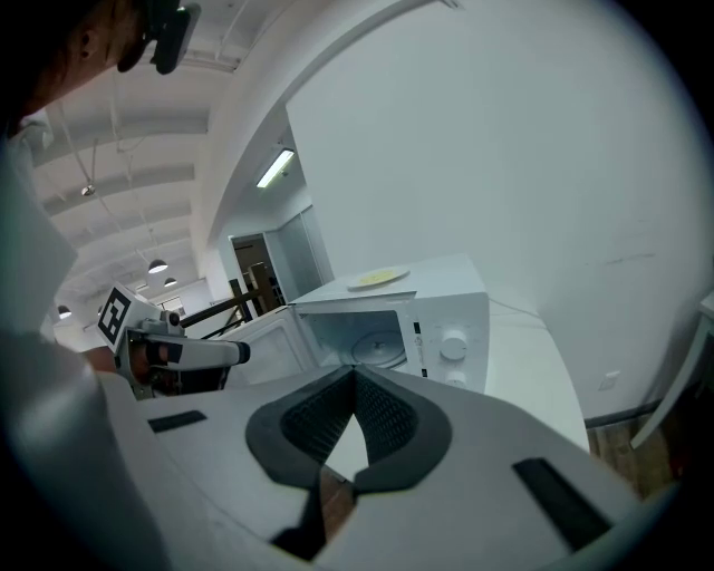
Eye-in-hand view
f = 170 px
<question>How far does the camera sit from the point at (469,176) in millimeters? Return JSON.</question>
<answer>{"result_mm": 408}</answer>
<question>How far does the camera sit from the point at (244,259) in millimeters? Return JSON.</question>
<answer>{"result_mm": 3864}</answer>
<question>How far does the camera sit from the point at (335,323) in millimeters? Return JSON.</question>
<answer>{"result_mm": 565}</answer>
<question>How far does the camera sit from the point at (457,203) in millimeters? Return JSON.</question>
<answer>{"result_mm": 457}</answer>
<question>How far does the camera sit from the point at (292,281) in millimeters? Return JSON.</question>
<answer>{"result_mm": 4641}</answer>
